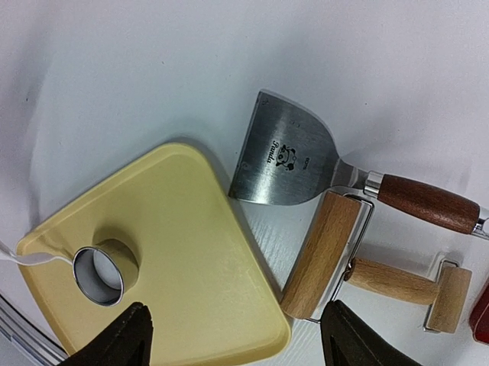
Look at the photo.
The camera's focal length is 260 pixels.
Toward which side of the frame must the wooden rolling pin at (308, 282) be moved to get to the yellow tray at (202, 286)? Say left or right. Left
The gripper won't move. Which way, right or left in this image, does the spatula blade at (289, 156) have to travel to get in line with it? Left
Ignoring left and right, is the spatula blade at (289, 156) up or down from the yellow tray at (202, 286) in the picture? Up
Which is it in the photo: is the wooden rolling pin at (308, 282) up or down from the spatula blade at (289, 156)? Down
